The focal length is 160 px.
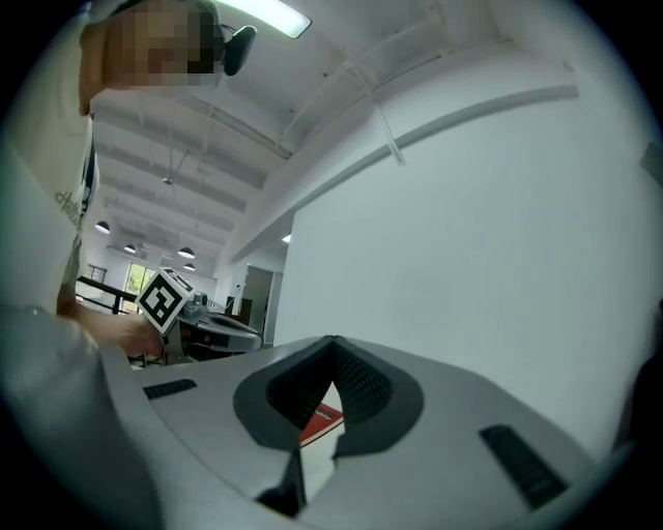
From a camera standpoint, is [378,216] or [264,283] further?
[264,283]

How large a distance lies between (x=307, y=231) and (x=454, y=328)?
1039mm

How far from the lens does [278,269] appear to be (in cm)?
505.9

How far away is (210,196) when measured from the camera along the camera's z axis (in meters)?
3.165

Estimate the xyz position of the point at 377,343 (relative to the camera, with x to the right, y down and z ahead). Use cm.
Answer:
(17.4, 30.3, 54.1)

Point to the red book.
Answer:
(322,418)

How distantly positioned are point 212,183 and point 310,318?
13.298 feet

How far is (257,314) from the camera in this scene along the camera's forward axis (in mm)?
4455

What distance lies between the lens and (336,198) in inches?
39.14

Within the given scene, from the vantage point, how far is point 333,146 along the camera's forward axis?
3.974 ft

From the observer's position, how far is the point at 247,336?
0.217 meters

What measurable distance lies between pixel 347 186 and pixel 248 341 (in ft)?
3.211

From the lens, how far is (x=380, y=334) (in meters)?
0.544

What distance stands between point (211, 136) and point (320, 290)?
3088mm

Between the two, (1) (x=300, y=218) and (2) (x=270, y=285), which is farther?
(2) (x=270, y=285)

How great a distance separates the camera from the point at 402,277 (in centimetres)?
55.0

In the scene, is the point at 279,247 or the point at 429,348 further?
the point at 279,247

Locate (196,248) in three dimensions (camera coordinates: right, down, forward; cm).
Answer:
(-491.8, -51.3, 465.3)
